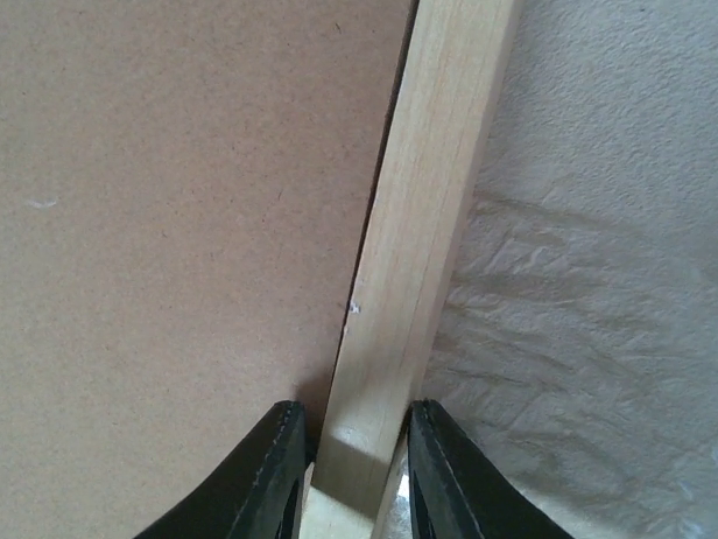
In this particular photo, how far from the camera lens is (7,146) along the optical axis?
0.126 m

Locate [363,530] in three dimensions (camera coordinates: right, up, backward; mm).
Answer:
(1, -52, -90)

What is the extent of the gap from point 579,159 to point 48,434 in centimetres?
15.7

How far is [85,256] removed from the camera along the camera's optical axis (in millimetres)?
120

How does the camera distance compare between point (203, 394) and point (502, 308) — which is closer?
point (502, 308)

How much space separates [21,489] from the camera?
0.458 ft

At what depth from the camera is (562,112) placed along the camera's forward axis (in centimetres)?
8.4

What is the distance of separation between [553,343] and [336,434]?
4.6 centimetres

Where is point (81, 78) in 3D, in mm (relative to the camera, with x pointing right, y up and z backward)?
(-72, 49, -116)

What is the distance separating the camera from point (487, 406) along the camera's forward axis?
3.74 inches

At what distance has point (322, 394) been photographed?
10.4cm

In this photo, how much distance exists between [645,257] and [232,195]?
8.5cm

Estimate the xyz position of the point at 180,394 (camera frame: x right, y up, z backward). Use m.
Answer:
(-0.046, -0.032, -0.116)

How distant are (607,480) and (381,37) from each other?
0.098 m

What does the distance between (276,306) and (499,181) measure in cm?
5.5

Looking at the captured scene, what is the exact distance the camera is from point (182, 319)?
11.3 centimetres

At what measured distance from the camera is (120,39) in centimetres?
11.1

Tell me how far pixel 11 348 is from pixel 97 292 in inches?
1.60

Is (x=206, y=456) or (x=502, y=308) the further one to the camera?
(x=206, y=456)

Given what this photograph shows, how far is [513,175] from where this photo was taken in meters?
0.088

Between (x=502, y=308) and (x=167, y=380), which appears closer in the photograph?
(x=502, y=308)
